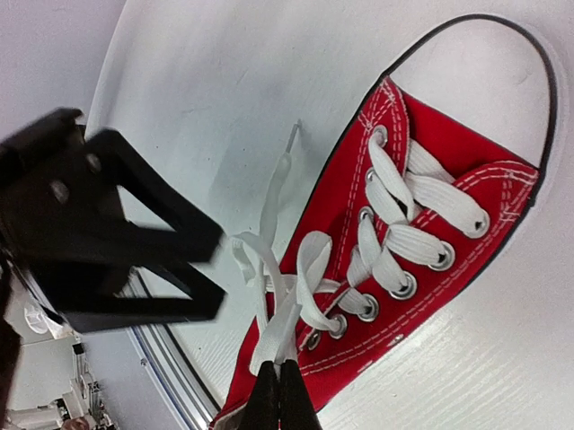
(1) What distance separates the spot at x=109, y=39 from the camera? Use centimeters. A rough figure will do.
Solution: ~42 cm
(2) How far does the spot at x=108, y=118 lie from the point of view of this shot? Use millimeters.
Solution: ~411 mm
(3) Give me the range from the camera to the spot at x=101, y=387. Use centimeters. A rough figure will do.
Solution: ~57 cm
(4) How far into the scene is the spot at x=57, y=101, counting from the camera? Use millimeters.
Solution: ~436 mm
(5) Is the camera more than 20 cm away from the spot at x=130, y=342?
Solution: Yes
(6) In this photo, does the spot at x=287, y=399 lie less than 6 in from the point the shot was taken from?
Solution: Yes
